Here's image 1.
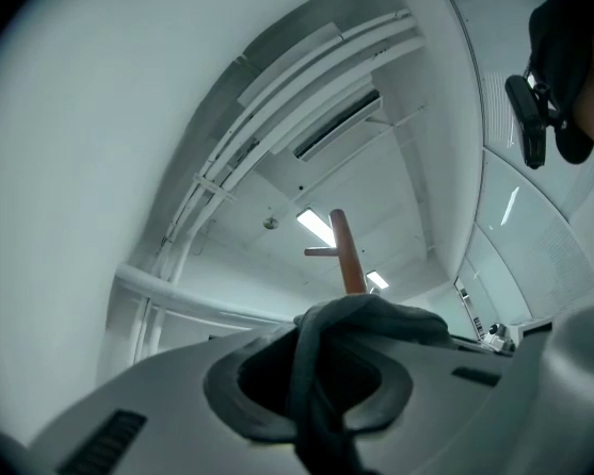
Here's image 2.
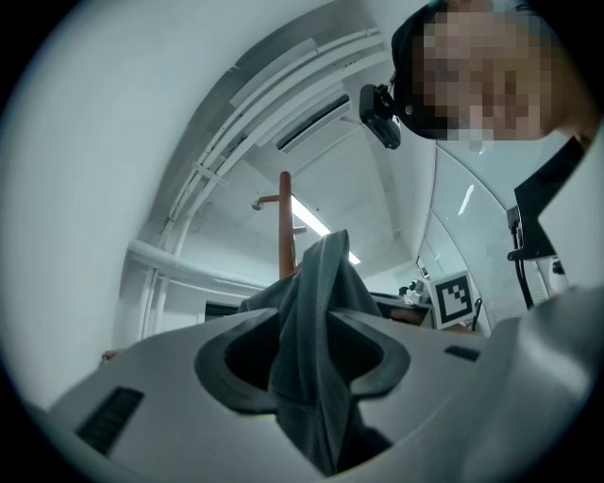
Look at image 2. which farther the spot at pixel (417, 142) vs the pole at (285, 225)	spot at pixel (417, 142)
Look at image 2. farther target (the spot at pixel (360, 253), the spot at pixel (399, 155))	spot at pixel (360, 253)
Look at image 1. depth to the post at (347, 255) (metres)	0.22
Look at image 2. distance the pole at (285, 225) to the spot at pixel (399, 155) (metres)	2.49
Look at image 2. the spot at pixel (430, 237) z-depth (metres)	2.08
